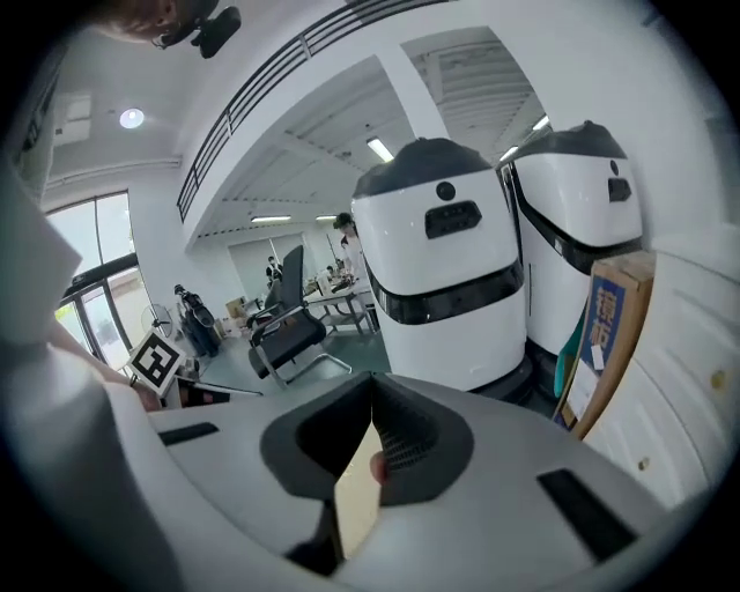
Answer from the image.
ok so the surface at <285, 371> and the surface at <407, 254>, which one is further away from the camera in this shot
The surface at <285, 371>
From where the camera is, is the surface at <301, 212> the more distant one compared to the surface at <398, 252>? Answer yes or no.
Yes
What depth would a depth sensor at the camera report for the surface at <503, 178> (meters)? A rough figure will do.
~0.60 m
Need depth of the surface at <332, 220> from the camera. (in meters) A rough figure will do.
~6.42 m
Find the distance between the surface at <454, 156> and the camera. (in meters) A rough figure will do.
~0.39 m
